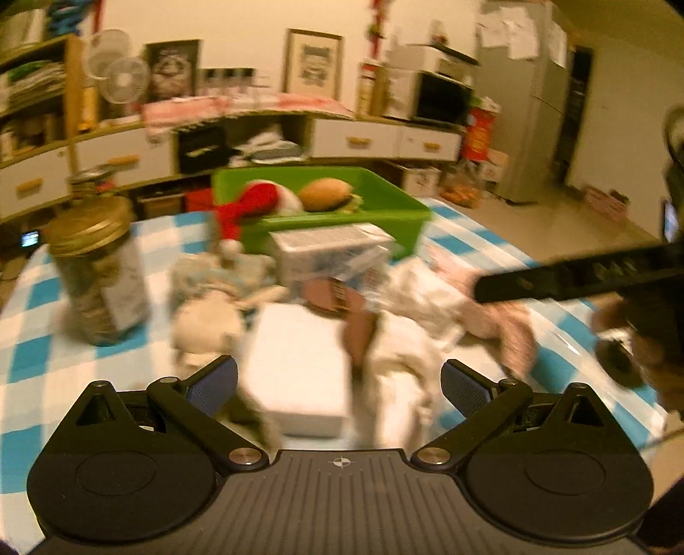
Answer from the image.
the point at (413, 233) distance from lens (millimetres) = 374
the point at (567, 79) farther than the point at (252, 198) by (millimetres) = 1120
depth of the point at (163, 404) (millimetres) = 76
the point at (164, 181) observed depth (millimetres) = 976
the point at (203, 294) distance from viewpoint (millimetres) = 237
